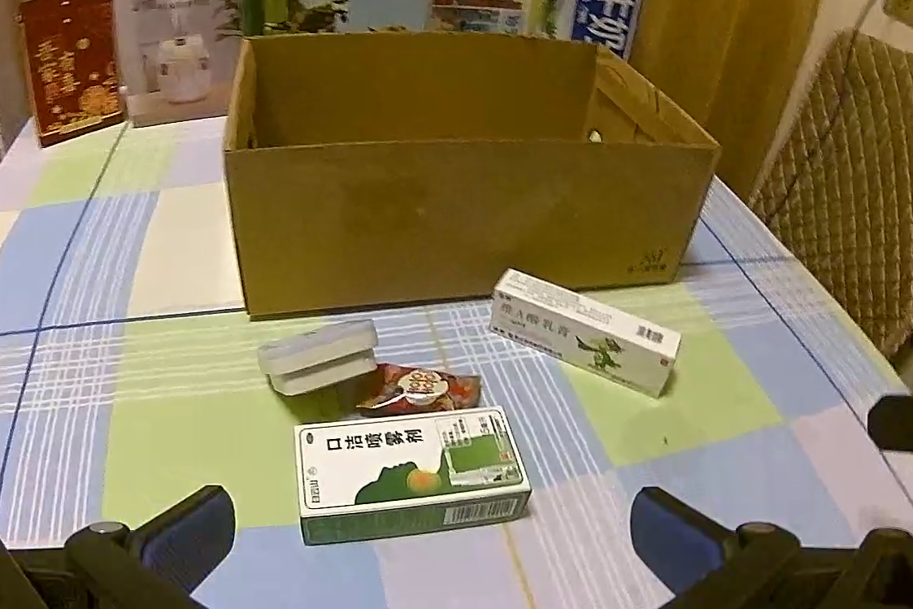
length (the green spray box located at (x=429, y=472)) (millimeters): 111
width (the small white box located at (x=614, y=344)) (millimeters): 44
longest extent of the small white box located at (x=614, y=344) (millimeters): 123
